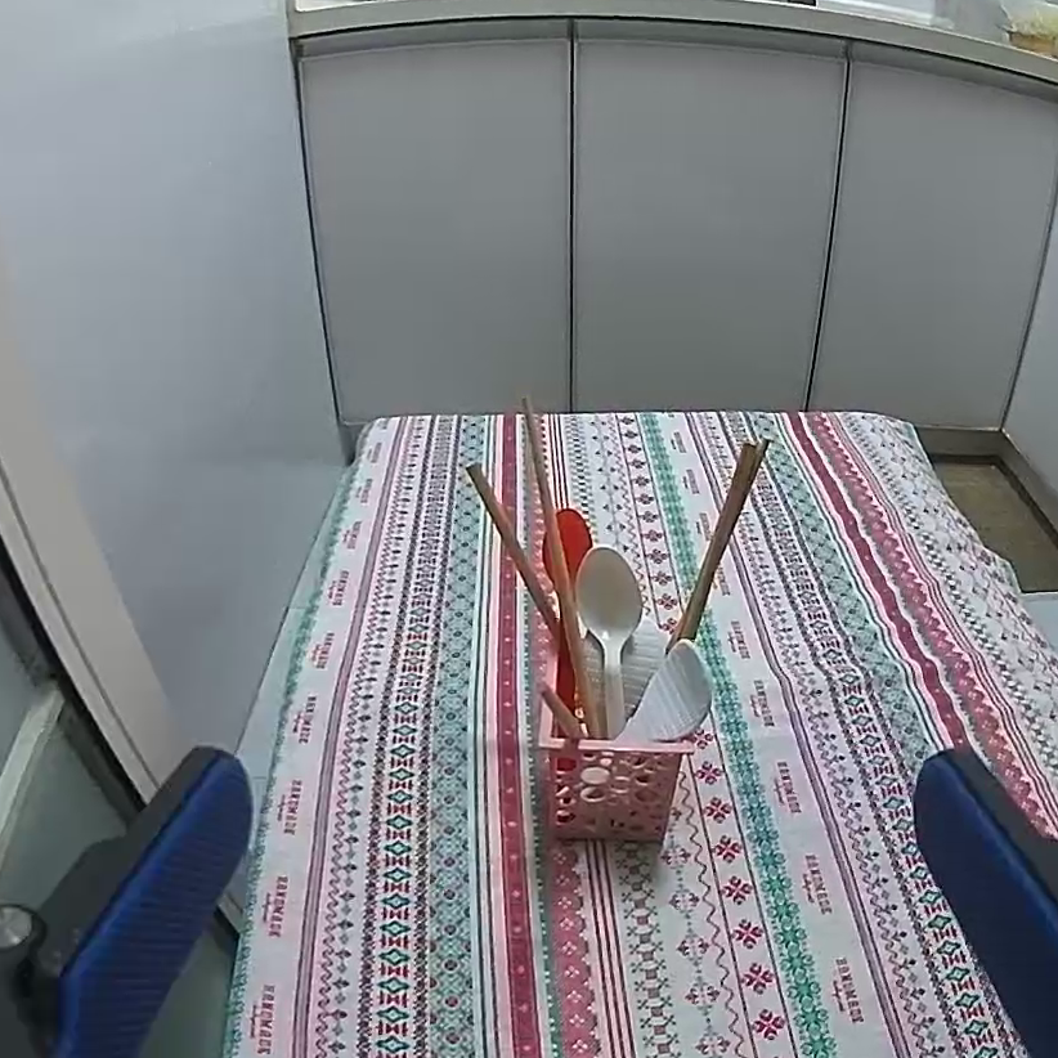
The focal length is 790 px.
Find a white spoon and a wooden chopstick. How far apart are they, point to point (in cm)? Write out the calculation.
White spoon: at (681, 694), depth ≈ 38.9 cm
Wooden chopstick: at (753, 449), depth ≈ 39.3 cm
Gap across the image ≈ 12.8 cm
Depth gap = 39.3 − 38.9 = 0.4 cm
Total distance = √(gap across the image² + depth gap²) = √(12.8² + 0.4²) = 12.8 cm
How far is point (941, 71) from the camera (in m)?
0.975
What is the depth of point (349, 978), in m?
0.355
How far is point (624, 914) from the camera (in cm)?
40.1
